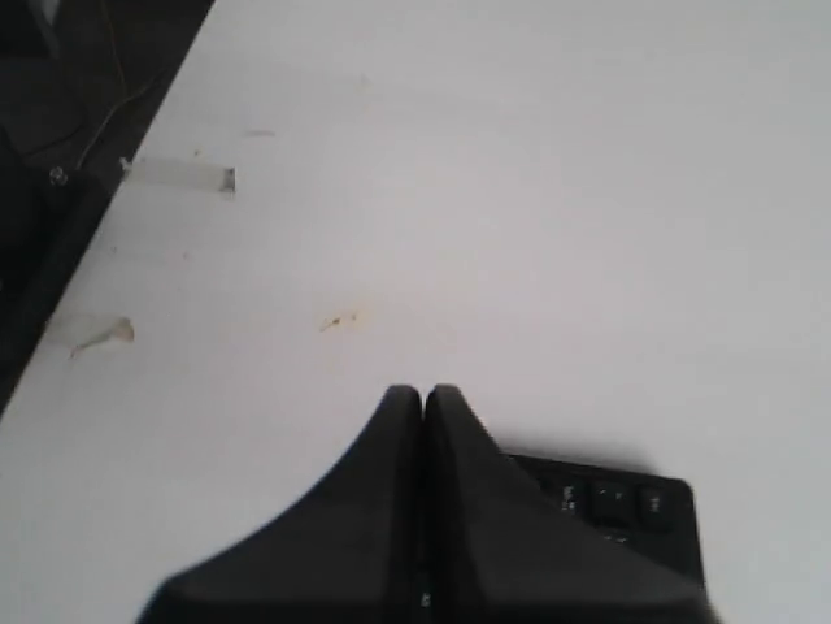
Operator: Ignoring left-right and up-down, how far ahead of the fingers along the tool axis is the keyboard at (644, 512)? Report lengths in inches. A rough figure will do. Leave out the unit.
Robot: 5
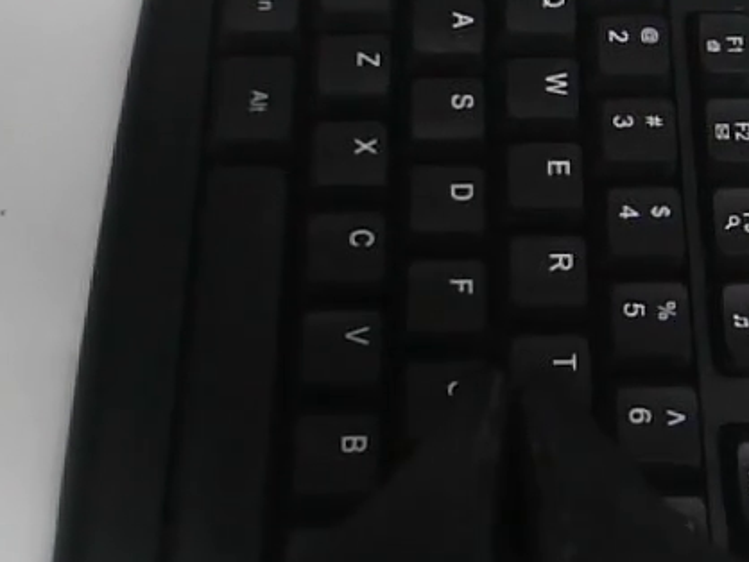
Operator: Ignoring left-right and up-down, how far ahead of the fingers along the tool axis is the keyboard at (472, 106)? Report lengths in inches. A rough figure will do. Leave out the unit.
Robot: 3
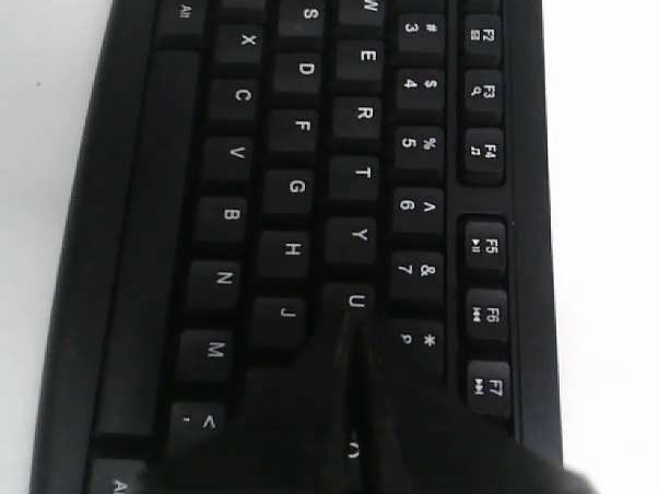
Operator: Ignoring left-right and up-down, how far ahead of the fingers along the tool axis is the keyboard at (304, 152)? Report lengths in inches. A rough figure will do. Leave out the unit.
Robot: 2
